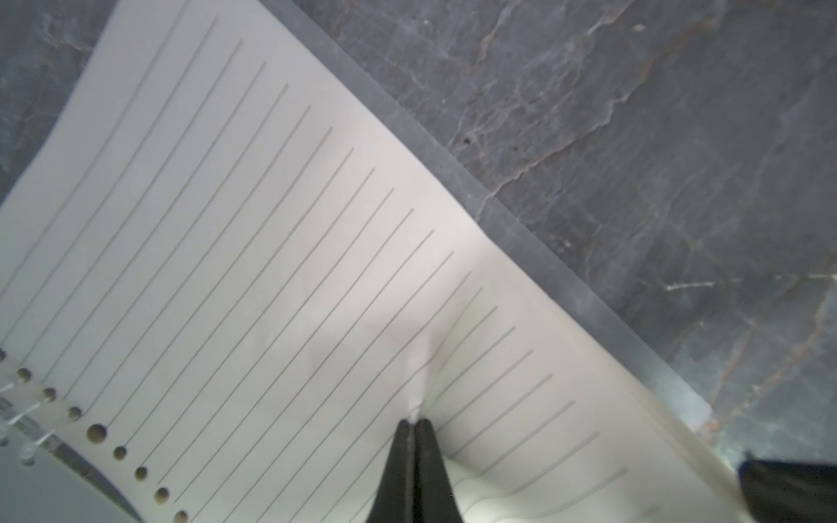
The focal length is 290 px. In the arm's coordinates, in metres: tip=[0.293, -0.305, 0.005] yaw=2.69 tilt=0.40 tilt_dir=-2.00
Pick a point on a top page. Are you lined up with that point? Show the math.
Top page: pixel (254, 254)
Going straight down, the gripper lands at: (416, 423)
Offset right in the image ~ -0.052 m
Offset up in the image ~ 0.054 m
Image right, in the arm's axes = (cos(yaw), sin(yaw)) = (cos(2.69), sin(2.69)) = (-0.900, 0.436)
Image up, in the arm's axes = (-sin(yaw), cos(yaw)) = (-0.436, -0.900)
Move = offset right * image right + offset up * image up = -0.052 * (-0.900, 0.436) + 0.054 * (-0.436, -0.900) = (0.023, -0.071) m
Target = tip + move = (0.293, -0.305) + (0.023, -0.071) = (0.316, -0.376) m
Length of the move = sqrt(0.023**2 + (-0.071)**2) = 0.075 m
Lined up (within 0.02 m)? 0.075 >= 0.02, so no
